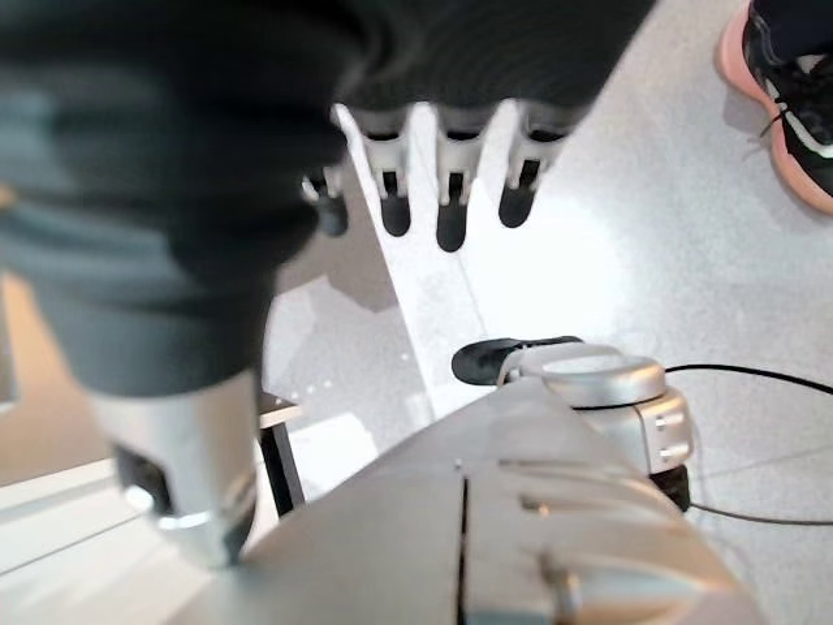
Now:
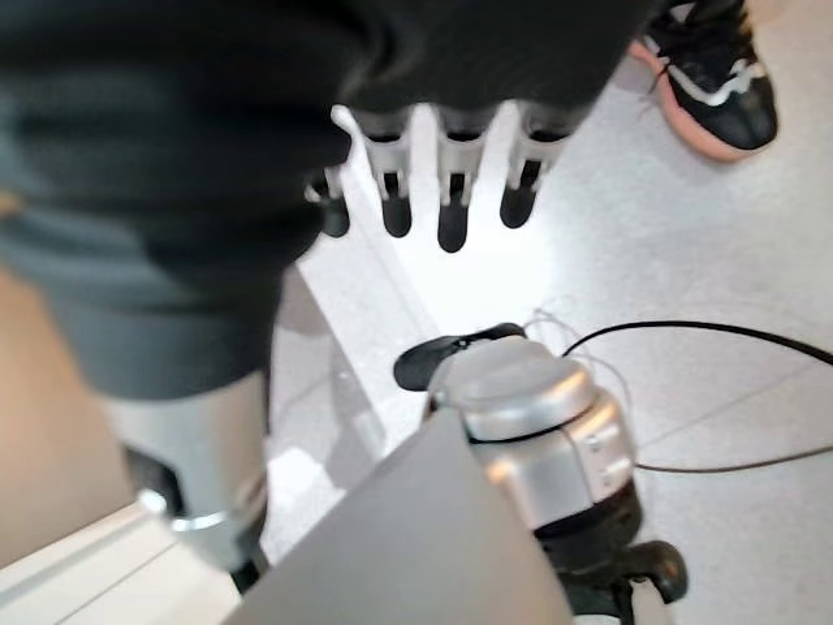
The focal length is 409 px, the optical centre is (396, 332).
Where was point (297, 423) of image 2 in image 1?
[354, 391]
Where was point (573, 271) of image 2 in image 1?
[649, 297]
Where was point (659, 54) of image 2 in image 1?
[777, 99]
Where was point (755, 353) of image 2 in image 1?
[823, 411]
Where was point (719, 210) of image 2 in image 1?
[812, 262]
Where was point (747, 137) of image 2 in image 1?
out of view
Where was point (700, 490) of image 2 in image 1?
[739, 536]
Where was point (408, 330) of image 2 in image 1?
[473, 326]
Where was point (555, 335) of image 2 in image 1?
hidden
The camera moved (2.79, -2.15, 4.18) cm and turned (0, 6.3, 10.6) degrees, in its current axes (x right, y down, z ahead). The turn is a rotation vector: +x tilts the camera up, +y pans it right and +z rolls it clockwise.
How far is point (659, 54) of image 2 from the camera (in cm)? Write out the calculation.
Match in image 1: (777, 99)
Lens distortion: small
Corrected for the turn = (777, 99) rotated by (0, -6.3, -10.6) degrees = (657, 61)
Shift in y = 61 - 54 = 7 px, too small to triangulate
Depth ~ 50.2 cm
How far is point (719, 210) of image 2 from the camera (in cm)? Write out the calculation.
Match in image 1: (812, 262)
Lens distortion: small
Corrected for the turn = (812, 262) rotated by (0, -6.3, -10.6) degrees = (712, 204)
Shift in x = 712 - 719 = -7 px, too small to triangulate
Depth ~ 52.0 cm
